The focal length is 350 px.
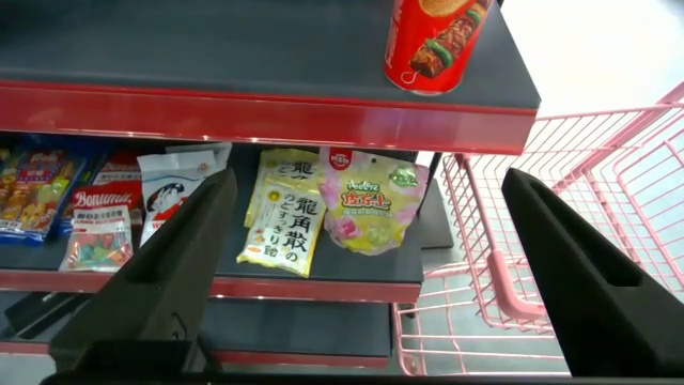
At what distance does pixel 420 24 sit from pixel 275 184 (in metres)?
0.507

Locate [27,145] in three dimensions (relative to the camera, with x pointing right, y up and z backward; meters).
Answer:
(-0.648, 0.103, -0.716)

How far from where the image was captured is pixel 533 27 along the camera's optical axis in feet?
6.907

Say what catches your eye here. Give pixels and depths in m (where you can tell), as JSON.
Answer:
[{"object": "red can", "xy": [433, 44], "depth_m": 0.240}, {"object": "pink cart", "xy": [517, 297]}]

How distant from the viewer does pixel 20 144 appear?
0.719 m

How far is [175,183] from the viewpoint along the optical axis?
0.665 m

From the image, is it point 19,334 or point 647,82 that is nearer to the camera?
point 19,334

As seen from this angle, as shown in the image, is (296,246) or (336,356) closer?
(296,246)

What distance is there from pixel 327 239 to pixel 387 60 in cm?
43.9

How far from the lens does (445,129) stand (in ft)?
0.936

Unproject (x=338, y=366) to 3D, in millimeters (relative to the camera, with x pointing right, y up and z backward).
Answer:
(-8, -478, -976)

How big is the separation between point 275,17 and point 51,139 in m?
0.675

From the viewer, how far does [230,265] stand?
0.631 metres

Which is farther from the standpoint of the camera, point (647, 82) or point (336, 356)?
point (647, 82)

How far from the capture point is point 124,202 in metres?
0.641

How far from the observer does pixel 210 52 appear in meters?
0.296

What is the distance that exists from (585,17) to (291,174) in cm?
246.8

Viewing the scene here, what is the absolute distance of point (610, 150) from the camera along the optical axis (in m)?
0.656
